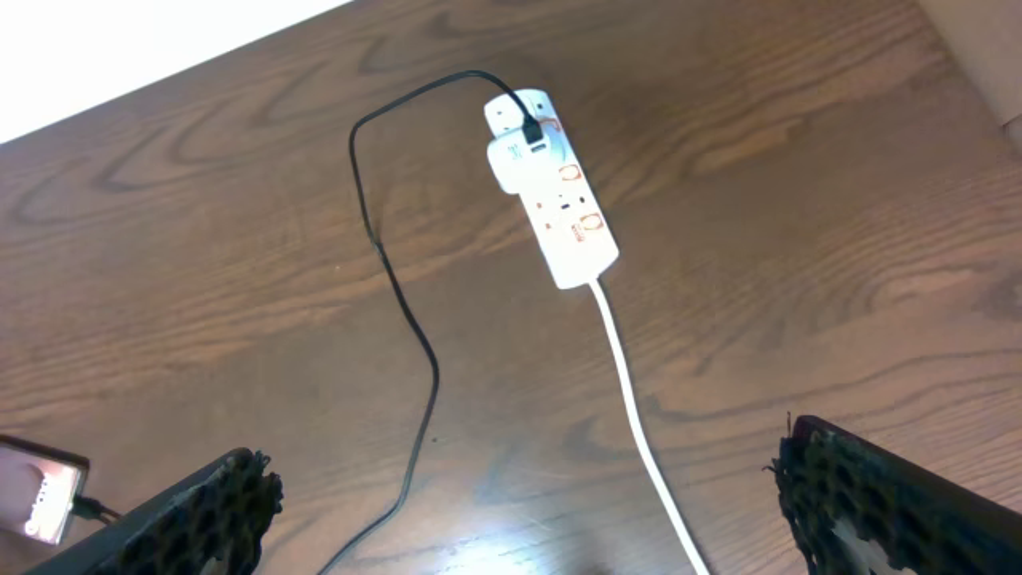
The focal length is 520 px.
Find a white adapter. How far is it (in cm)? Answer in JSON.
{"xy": [537, 168], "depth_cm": 47.3}
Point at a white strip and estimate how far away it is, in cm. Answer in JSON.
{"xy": [594, 285], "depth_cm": 49.0}
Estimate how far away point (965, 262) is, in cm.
46.0
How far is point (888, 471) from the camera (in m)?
0.070
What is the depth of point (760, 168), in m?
0.501
